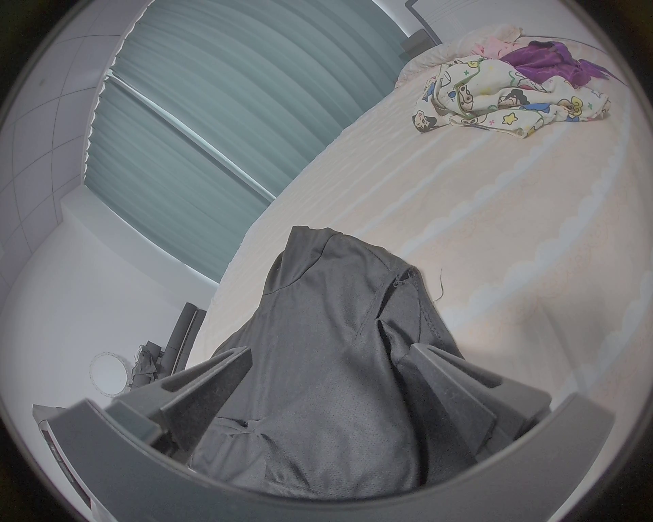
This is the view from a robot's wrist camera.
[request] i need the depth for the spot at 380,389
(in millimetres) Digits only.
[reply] 101
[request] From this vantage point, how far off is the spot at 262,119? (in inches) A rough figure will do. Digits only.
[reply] 43
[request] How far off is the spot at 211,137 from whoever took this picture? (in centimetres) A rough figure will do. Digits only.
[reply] 112
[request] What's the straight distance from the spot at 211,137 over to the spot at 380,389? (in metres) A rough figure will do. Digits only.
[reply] 1.81
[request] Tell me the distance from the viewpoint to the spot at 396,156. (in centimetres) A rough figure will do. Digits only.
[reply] 28
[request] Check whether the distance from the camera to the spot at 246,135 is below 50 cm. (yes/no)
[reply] No
